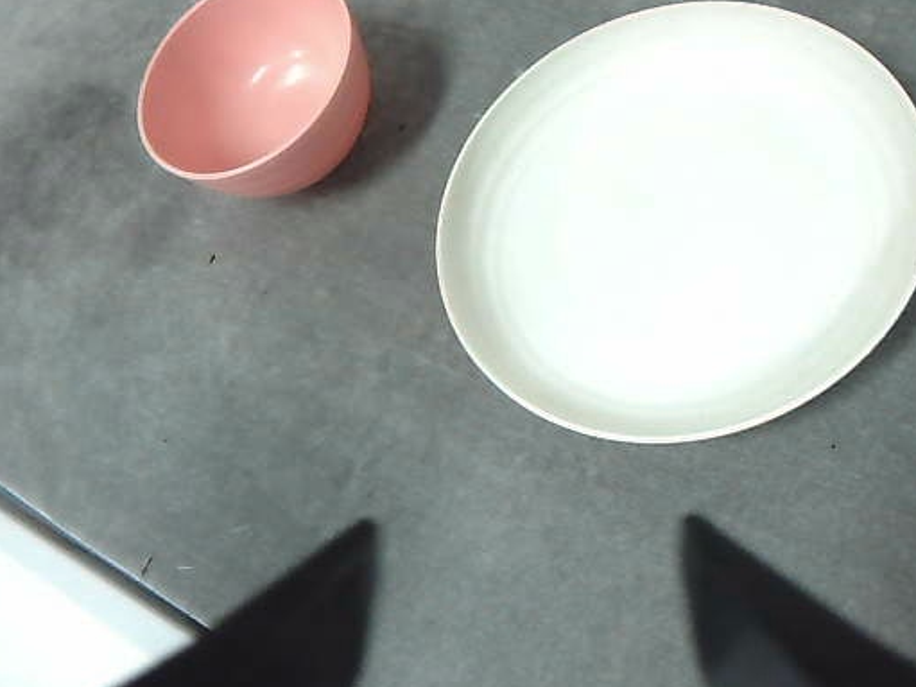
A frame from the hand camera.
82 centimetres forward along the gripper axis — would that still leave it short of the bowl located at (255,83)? No.
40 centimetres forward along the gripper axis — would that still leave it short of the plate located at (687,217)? No.
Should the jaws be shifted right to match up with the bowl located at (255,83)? No.
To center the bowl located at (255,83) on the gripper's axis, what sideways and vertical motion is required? Left by 14.9 centimetres; up by 4.7 centimetres.
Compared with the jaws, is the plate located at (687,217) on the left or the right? Right.
